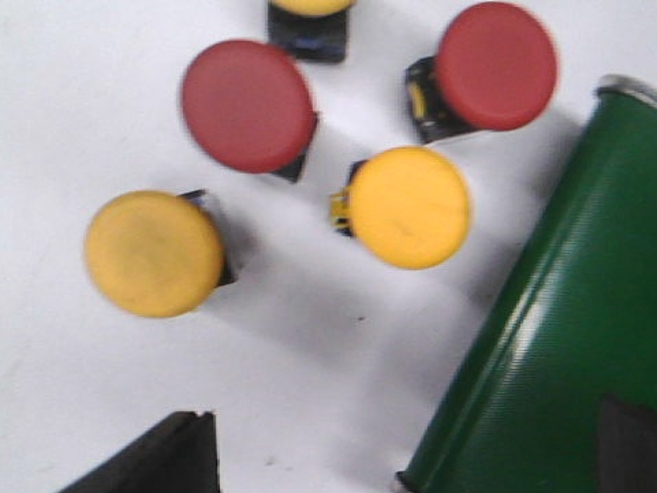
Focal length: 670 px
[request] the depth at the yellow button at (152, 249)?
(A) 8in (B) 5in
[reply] (A) 8in
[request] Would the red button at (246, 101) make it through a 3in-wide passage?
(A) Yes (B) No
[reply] (A) Yes
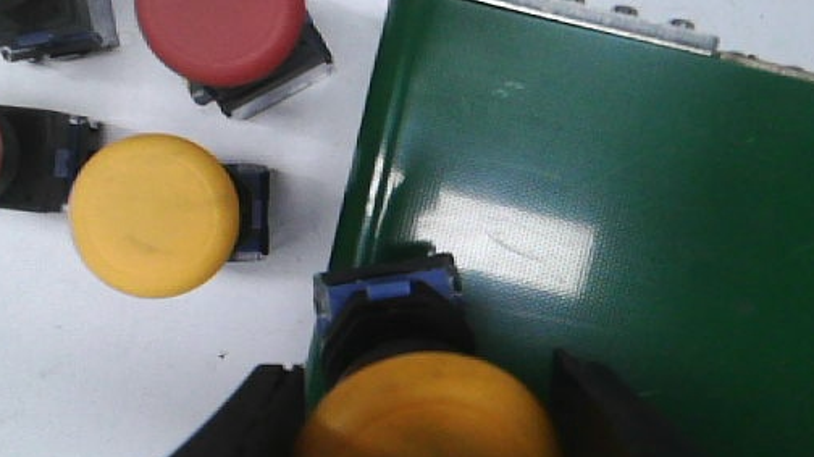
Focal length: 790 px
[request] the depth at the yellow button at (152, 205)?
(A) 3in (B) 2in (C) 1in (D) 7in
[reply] (D) 7in
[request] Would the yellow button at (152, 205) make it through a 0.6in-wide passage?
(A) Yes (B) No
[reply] (B) No
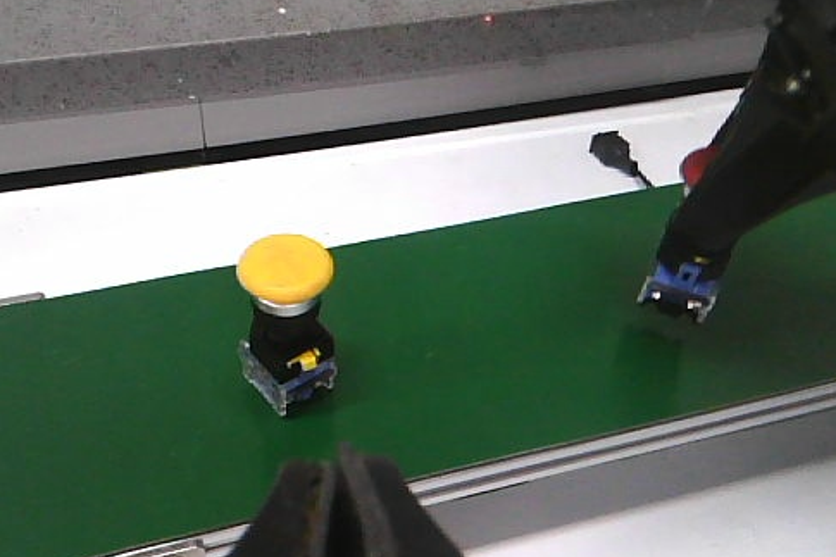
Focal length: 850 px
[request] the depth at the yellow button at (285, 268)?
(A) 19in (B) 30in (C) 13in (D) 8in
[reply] (C) 13in
